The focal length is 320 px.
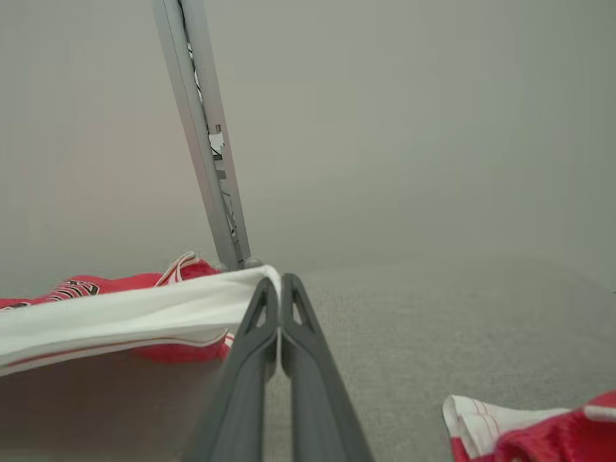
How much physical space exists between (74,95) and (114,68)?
0.083 meters

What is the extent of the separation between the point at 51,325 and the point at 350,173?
0.523 m

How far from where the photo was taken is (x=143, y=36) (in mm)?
476

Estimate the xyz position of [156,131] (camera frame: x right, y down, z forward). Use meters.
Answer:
(-0.256, -0.169, 0.527)

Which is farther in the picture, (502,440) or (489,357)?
(489,357)

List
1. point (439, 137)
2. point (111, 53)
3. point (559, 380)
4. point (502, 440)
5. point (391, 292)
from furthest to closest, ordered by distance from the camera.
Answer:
point (439, 137), point (111, 53), point (391, 292), point (559, 380), point (502, 440)

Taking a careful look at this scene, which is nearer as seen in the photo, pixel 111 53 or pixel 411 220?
pixel 111 53

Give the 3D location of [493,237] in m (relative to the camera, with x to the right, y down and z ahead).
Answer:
(0.354, 0.014, 0.647)

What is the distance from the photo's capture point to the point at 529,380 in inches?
8.33

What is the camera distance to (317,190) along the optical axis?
59.1cm

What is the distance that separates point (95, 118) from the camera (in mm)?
507

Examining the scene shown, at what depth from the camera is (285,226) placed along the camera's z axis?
24.16 inches

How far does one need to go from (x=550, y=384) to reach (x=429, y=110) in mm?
456

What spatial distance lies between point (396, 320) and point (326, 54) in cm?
42.3

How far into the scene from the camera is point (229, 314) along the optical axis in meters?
0.112

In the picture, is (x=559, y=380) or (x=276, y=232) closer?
(x=559, y=380)

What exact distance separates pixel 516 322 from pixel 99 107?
2.058 feet

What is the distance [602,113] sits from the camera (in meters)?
0.572

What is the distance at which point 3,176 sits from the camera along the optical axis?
0.520m

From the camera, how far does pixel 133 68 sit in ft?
1.607

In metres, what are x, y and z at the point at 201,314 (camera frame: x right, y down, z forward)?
(-0.040, 0.031, 0.114)

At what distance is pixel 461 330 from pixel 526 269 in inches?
5.76

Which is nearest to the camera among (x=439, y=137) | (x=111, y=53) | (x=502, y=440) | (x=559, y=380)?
(x=502, y=440)
